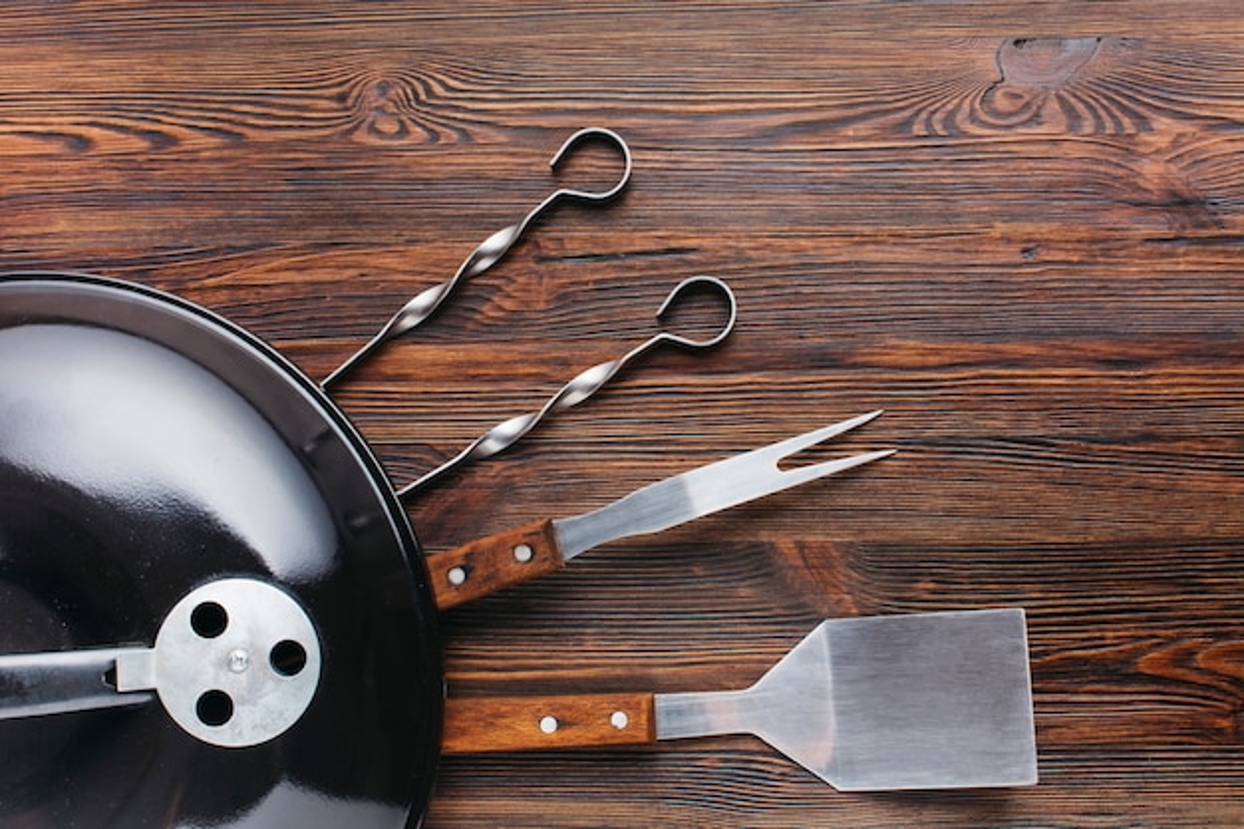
| lens-to-metal spatula @ (x=825, y=708) distance | 0.996 m |
| straight-line distance the metal spatula @ (x=825, y=708) to the twisted metal skewer shaft @ (x=581, y=384) | 0.216 m |
| the twisted metal skewer shaft @ (x=581, y=384) distance to camera | 1.019 m |
| viewer distance to the surface at (x=32, y=14) | 1.065 m |
